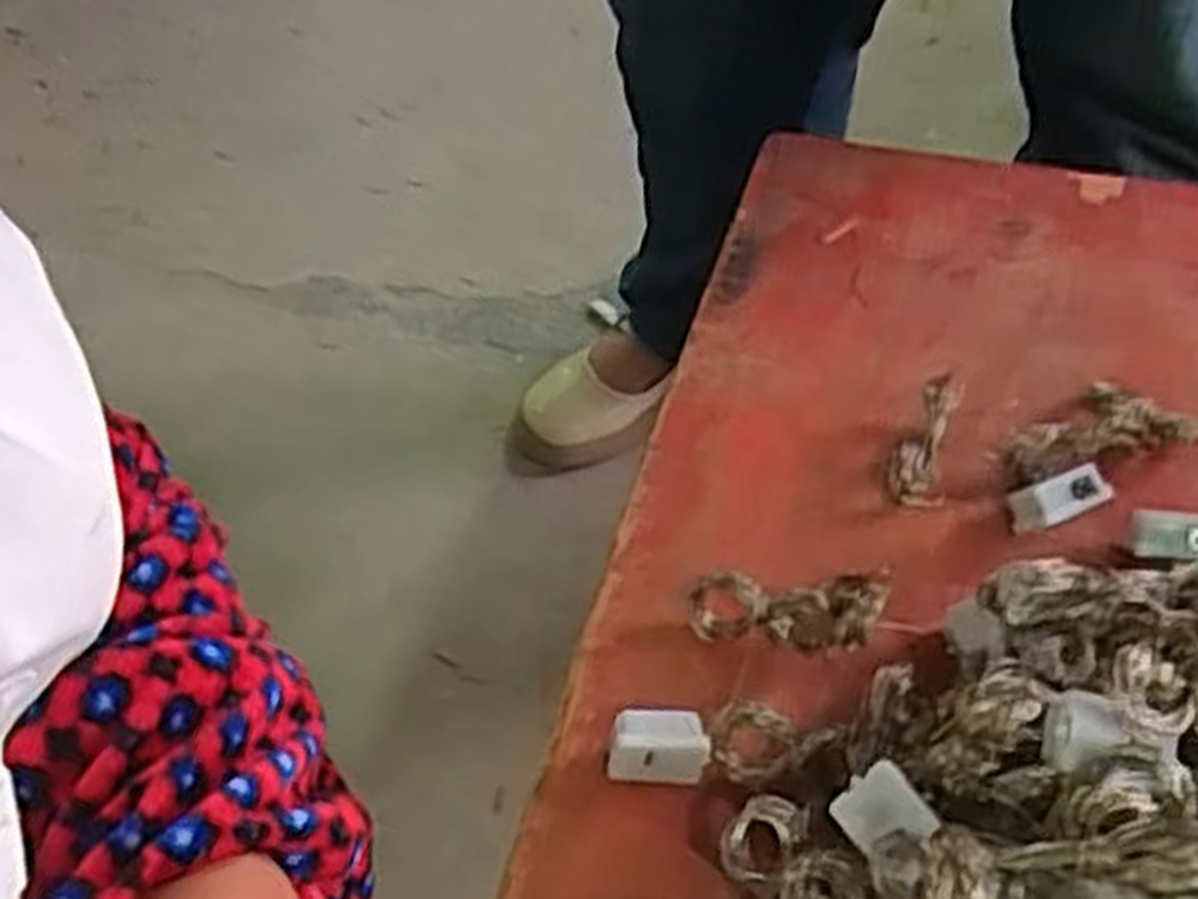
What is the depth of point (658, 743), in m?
0.352
